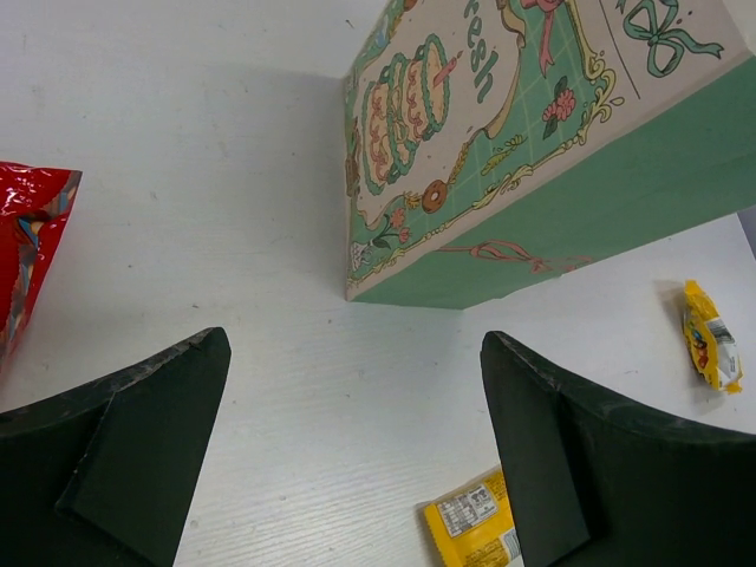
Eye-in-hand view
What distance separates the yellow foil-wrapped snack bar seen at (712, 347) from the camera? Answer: 19.7in.
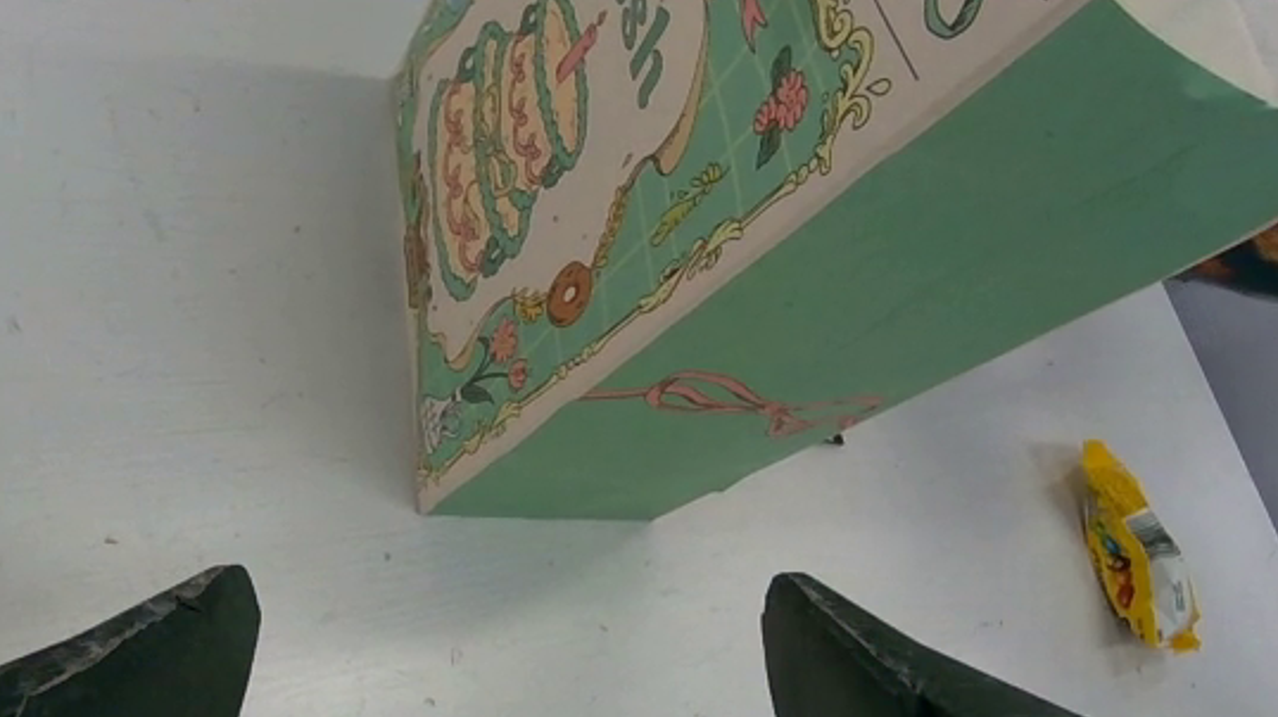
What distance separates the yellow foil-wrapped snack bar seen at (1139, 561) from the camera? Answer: 20.6in.
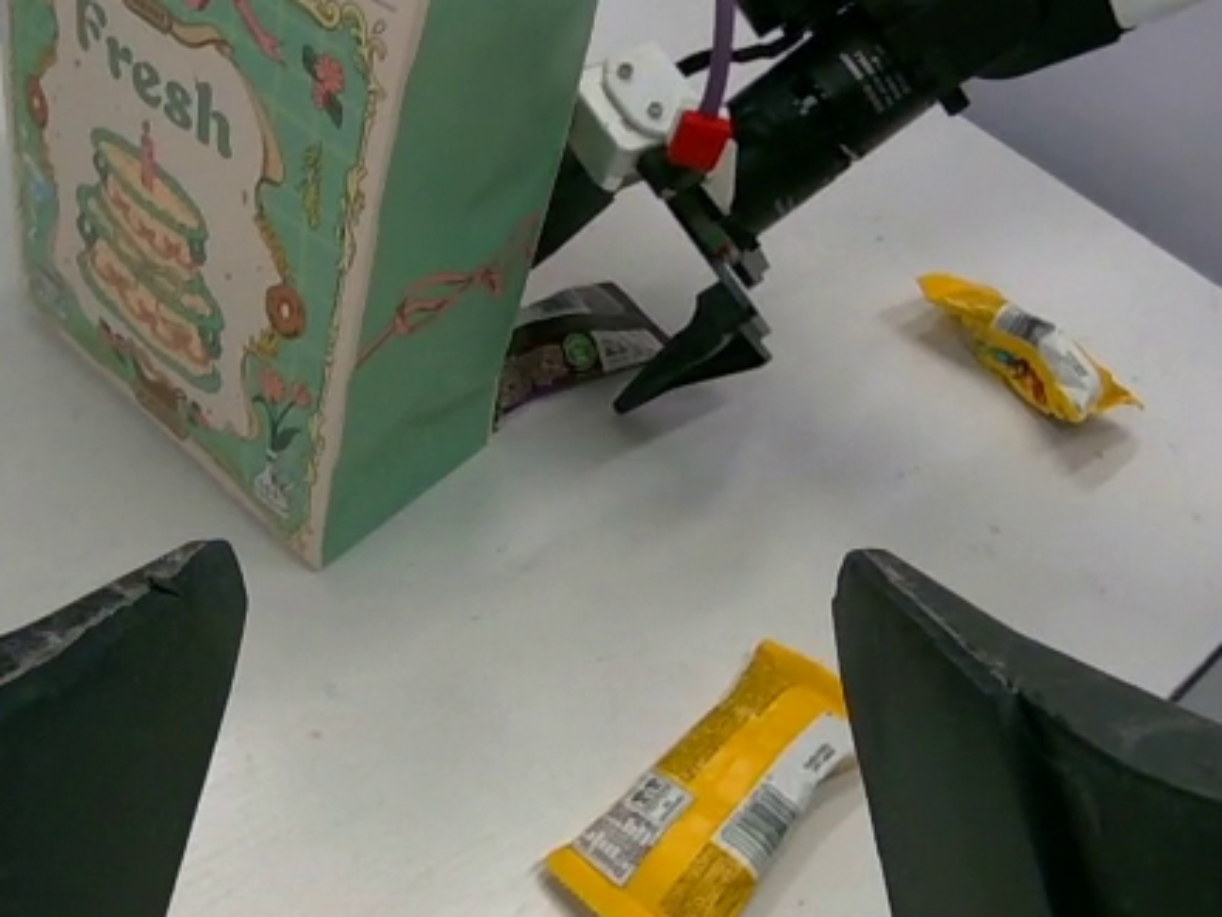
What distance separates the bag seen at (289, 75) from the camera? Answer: 13.1in.
